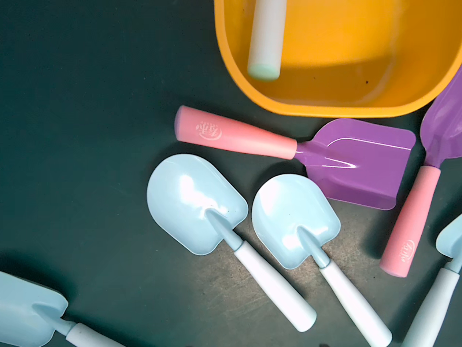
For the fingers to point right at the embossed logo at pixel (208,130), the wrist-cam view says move up.
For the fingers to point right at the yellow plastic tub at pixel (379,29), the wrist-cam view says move up.
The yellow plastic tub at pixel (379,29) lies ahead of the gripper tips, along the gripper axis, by 18.8cm.
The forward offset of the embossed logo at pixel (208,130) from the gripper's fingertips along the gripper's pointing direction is 13.7cm.
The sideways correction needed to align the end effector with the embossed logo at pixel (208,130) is 3.9cm left.
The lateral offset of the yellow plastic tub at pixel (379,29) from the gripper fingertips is 10.5cm right.
